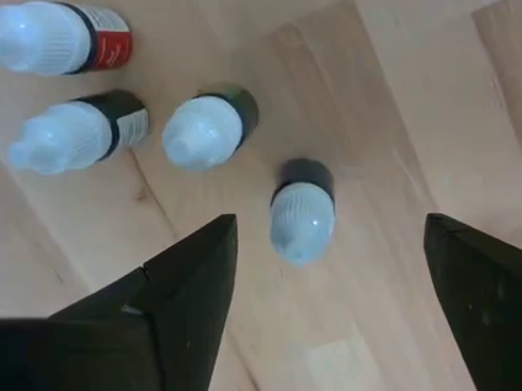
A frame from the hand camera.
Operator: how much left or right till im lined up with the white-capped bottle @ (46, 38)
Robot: Left: 6.9 centimetres.
